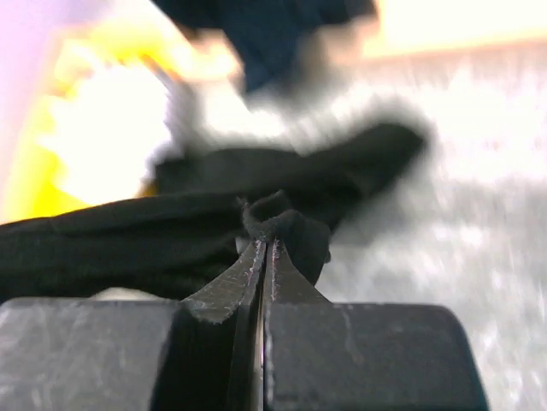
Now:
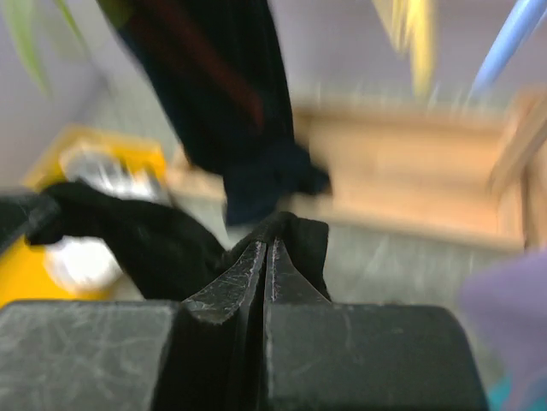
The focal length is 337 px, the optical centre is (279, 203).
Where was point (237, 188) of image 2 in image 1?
[242, 42]
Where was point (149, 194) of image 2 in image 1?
[146, 82]
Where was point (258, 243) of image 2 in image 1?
on the gripper
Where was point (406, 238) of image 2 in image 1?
[500, 50]
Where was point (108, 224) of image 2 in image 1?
moved
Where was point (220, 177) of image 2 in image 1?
[216, 30]
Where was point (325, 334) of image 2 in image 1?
on the gripper
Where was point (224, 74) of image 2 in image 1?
out of view
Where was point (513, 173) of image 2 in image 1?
out of view
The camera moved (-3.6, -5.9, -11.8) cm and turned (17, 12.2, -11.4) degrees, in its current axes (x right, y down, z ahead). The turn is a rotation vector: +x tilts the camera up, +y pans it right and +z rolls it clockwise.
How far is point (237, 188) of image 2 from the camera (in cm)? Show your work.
Match in image 1: (242, 42)
Lens distortion: small
Corrected for the turn = (242, 42) rotated by (-17, -12.2, 11.4) degrees = (195, 138)
Disparity in y = 138 − 188 = -50 px
Pixels from centre = 138 − 203 = -65 px
Depth = (focal length × move down − pixels from centre × move ahead) / disparity = (337 × (-5.9) − (-65) × (-11.8)) / (-50) = (-1988.3 − 767) / (-50) = -2755.3 / (-50) = 55.1 cm
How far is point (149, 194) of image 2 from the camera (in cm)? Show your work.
Match in image 1: (146, 82)
Lens distortion: small
Corrected for the turn = (146, 82) rotated by (-17, -12.2, 11.4) degrees = (87, 149)
Disparity in x = 87 − 149 = -62 px
Pixels from centre = 87 − 279 = -192 px
Depth = (focal length × move right − pixels from centre × move ahead) / disparity = (337 × (-3.6) − (-192) × (-11.8)) / (-62) = (-1213.2 − 2265.6) / (-62) = -3478.8 / (-62) = 56.1 cm
